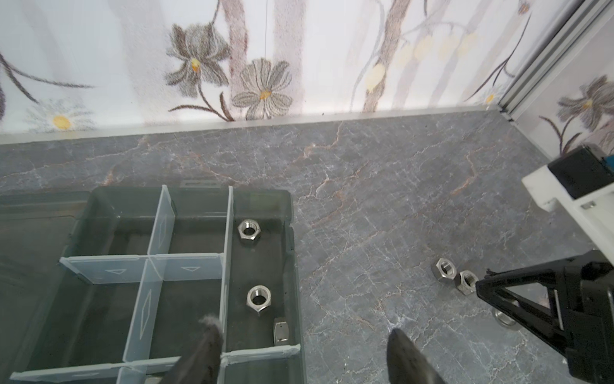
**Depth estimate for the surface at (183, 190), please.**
10.4 inches

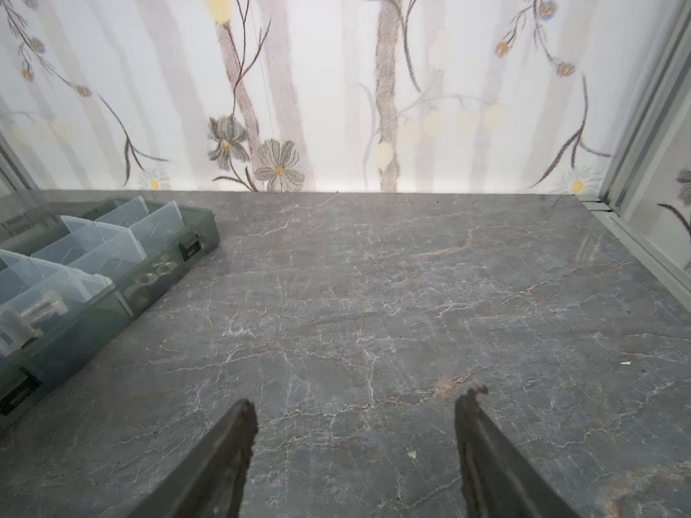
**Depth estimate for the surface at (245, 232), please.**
18.6 inches

